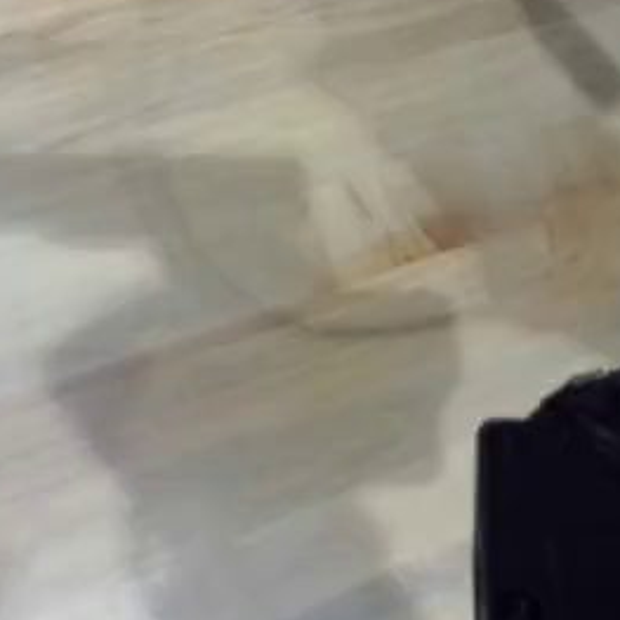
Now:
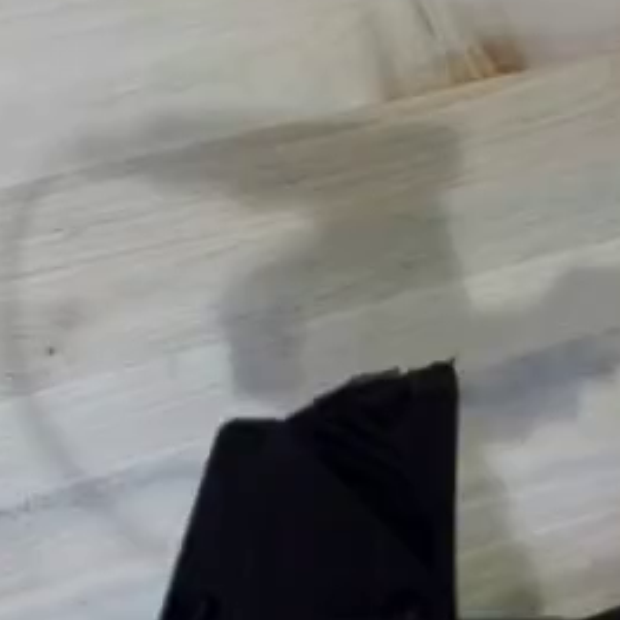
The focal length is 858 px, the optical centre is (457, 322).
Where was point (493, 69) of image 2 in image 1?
[432, 247]
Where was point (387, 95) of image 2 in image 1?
[332, 283]
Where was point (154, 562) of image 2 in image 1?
out of view
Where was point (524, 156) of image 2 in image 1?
[470, 330]
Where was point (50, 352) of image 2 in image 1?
out of view
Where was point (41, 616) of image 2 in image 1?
out of view
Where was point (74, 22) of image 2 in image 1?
out of view
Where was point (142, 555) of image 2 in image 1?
out of view
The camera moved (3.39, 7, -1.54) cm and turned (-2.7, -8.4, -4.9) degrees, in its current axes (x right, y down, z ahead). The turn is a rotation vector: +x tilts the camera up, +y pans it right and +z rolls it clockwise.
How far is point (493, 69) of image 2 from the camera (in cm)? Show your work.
Same point in image 1: (432, 247)
Lens distortion: small
Without the rotation = (432, 247) rotated by (2.7, 8.4, 4.9) degrees = (567, 209)
Shift in y = 209 - 69 = 140 px
Pixels from centre = 209 - 322 = -113 px
Depth = (focal length * move down - pixels from centre * move ahead) / shift = (858 * 7 - (-113) * (-1.54)) / 140 = (6006 - 174.02) / 140 = 5831.98 / 140 = 41.7 cm
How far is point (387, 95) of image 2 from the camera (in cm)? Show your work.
Same point in image 1: (332, 283)
Lens distortion: small
Without the rotation = (332, 283) rotated by (2.7, 8.4, 4.9) degrees = (464, 238)
Shift in y = 238 - 95 = 143 px
Pixels from centre = 238 - 322 = -84 px
Depth = (focal length * move down - pixels from centre * move ahead) / shift = (858 * 7 - (-84) * (-1.54)) / 143 = (6006 - 129.36) / 143 = 5876.64 / 143 = 41.1 cm
